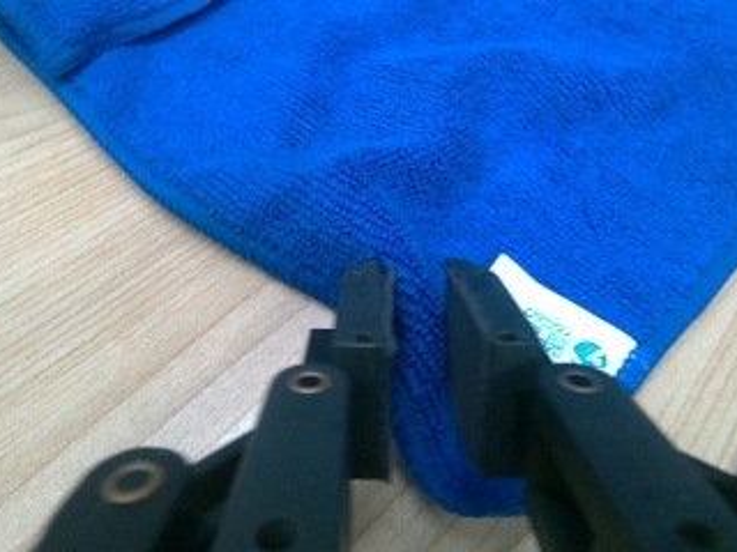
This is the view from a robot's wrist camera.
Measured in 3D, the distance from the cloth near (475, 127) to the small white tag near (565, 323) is 0.056 meters.
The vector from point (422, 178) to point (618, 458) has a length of 0.074 meters.
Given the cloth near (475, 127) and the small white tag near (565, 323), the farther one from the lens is the cloth.
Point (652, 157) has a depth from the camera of 0.125 meters.
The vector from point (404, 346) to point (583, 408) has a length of 0.037 meters.
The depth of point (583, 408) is 0.064 meters.
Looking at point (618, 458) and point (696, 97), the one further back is point (696, 97).
